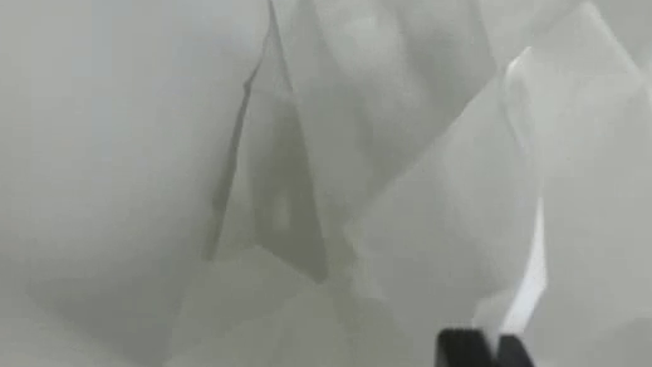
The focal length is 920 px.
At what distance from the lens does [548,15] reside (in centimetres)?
29.9

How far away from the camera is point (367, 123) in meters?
0.294

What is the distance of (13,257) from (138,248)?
0.047 meters

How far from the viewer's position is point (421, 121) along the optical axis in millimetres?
293

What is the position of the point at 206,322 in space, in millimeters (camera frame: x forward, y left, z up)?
(316, 41, -48)

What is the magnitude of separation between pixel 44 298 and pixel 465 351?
0.704 feet

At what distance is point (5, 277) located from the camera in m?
0.331

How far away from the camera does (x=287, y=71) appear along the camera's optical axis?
1.025ft

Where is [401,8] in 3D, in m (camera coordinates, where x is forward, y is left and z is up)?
(0.305, -0.024, 0.056)

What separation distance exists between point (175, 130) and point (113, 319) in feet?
0.233

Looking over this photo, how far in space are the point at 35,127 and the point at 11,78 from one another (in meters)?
0.019

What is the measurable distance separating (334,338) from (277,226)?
0.157 feet

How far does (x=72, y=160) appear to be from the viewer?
0.328 m

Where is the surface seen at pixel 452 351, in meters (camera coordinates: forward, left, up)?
(0.156, -0.022, -0.029)

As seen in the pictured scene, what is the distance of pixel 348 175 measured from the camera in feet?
0.965

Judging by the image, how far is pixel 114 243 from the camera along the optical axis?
1.068 ft

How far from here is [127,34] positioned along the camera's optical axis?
0.326m
